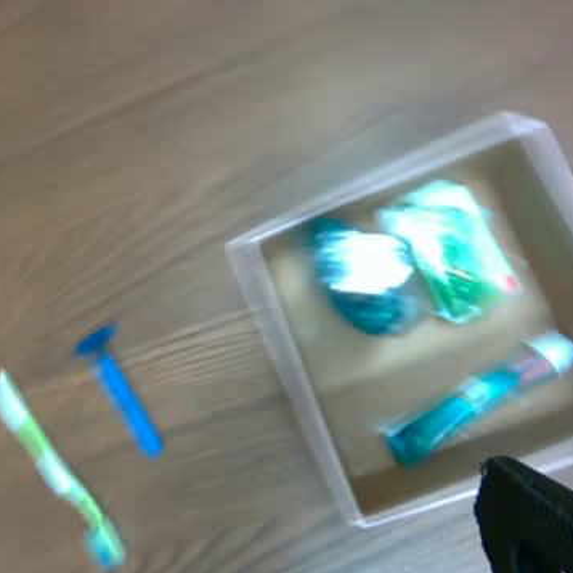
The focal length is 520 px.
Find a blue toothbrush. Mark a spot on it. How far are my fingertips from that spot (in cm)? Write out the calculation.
Where the fingertips would meet: at (221, 474), depth ≈ 9.5 cm
Blue toothbrush: at (90, 347), depth ≈ 45.1 cm
Forward = object depth − fingertip depth = 45.1 − 9.5 = 35.6 cm
Right of the fingertips ≈ -11.6 cm
Down from the fingertips ≈ 1.6 cm
Total distance = √(forward² + right² + down²) = √(35.6² + (-11.6)² + 1.6²) = 37.5 cm
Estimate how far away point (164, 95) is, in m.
0.46
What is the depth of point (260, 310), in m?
0.43
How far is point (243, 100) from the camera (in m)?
0.45
